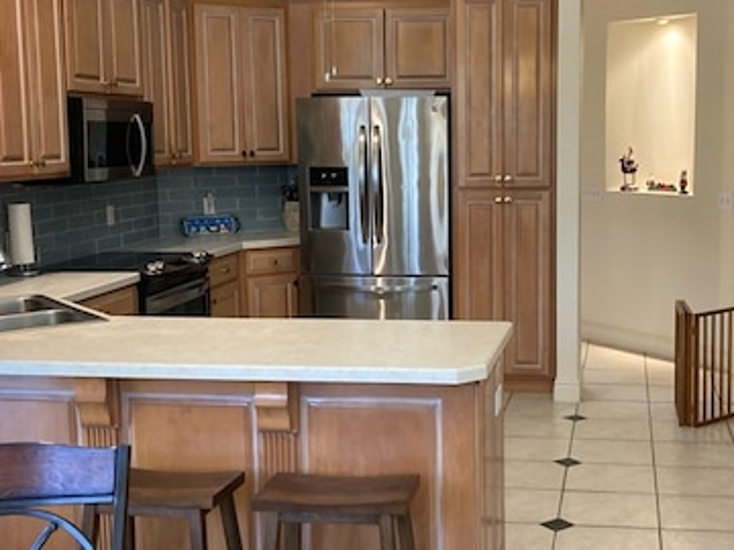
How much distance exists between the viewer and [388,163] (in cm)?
607

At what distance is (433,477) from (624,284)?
15.5 ft

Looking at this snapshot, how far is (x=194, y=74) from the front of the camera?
6208mm

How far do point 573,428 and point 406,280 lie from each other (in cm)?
135

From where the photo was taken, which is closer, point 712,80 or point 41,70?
point 41,70

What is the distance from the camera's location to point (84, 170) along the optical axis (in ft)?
16.2

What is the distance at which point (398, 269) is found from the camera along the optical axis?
20.1 feet

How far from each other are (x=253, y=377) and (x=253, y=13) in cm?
390

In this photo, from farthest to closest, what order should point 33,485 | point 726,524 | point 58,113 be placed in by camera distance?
point 58,113, point 726,524, point 33,485

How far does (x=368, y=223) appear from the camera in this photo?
20.1 feet

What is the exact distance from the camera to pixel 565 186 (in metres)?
5.76

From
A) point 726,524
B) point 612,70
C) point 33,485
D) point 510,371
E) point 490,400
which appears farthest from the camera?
point 612,70

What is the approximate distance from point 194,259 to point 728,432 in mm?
2886

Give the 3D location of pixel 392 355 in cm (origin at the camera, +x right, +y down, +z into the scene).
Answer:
(7, 23, 297)

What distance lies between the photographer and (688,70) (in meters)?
7.18

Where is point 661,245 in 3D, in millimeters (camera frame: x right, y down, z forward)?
(2028, -204, 7087)

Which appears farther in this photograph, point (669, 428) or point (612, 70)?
point (612, 70)

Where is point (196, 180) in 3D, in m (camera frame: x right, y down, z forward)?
(-1.06, -0.59, 6.68)

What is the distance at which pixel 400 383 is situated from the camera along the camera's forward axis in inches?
114

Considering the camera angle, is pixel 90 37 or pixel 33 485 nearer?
pixel 33 485

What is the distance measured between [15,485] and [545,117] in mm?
4395

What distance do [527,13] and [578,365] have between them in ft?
6.59

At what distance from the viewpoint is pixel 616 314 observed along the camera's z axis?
7.48m
